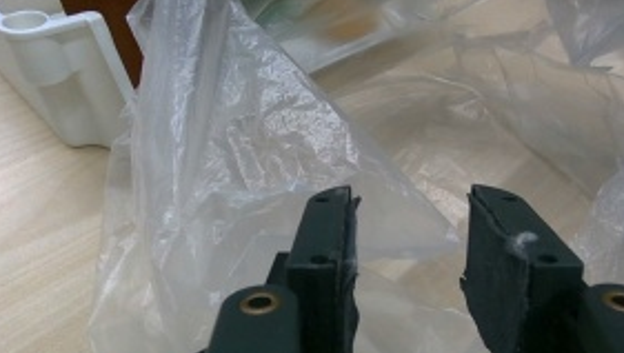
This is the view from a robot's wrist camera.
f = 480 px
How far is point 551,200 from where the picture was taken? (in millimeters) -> 251 mm
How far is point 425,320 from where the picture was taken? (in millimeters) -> 199 mm
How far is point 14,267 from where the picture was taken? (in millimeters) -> 220 mm
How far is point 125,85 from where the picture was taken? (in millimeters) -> 233 mm
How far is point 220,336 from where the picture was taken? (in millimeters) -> 65 mm
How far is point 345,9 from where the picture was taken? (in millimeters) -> 347 mm
